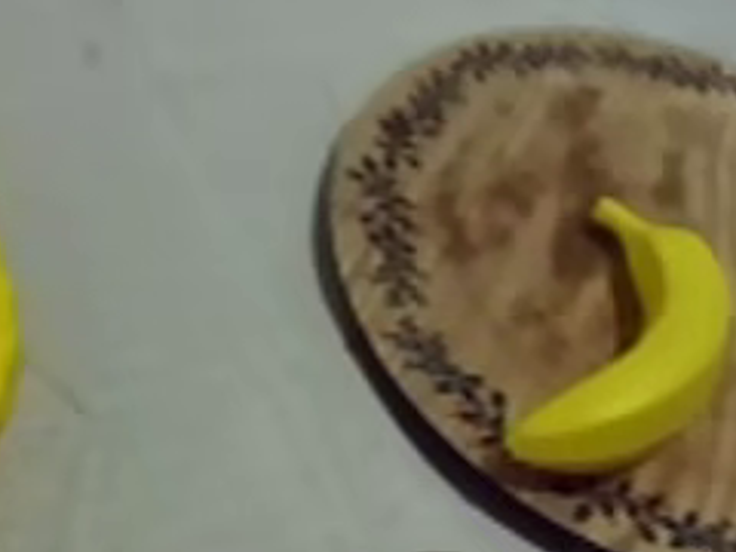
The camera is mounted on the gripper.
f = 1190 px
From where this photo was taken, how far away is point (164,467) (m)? 0.365 m
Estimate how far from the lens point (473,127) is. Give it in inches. 19.1 in
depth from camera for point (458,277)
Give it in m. 0.427 m
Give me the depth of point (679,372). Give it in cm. 37.0 cm
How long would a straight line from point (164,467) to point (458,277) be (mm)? 129 mm
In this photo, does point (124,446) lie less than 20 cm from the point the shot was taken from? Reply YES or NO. NO
